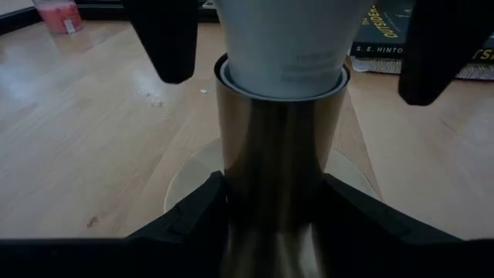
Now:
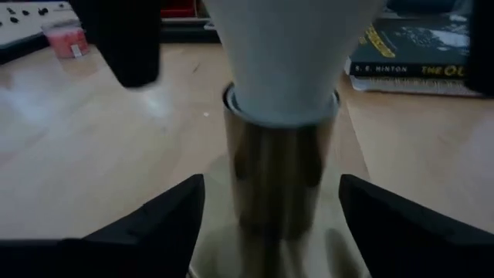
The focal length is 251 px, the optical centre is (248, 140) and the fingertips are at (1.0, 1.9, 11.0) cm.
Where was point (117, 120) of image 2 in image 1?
[111, 96]
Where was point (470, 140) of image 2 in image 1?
[472, 124]
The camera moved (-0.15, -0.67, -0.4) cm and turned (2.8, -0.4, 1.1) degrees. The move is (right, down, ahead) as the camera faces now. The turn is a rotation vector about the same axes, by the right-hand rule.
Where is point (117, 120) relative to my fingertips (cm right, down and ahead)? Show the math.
Same point in image 1: (111, 96)
Lens distortion: small
Corrected for the turn = (111, 96) rotated by (-2.8, 0.4, -1.1) degrees = (114, 111)
Shift in y = 111 - 120 = -9 px, too small to triangulate
Depth ≈ 22.3 cm
Right of the camera ≈ -11.8 cm
Down from the camera ≈ -1.8 cm
From the fingertips = (right, down, depth) - fingertips = (-11.8, -1.8, 22.3) - (1.0, 1.9, 11.0) = (-12.8, -3.7, 11.3) cm
If I closed now, would that point be between the fingertips? no
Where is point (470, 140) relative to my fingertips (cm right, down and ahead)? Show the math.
Same point in image 1: (472, 124)
Lens distortion: small
Corrected for the turn = (472, 124) rotated by (-2.8, 0.4, -1.1) degrees = (474, 132)
Shift in y = 132 - 140 = -8 px, too small to triangulate
Depth ≈ 18.7 cm
Right of the camera ≈ 16.8 cm
Down from the camera ≈ 0.0 cm
From the fingertips = (right, down, depth) - fingertips = (16.8, 0.0, 18.7) - (1.0, 1.9, 11.0) = (15.8, -1.9, 7.7) cm
If I closed now, would that point be between the fingertips? no
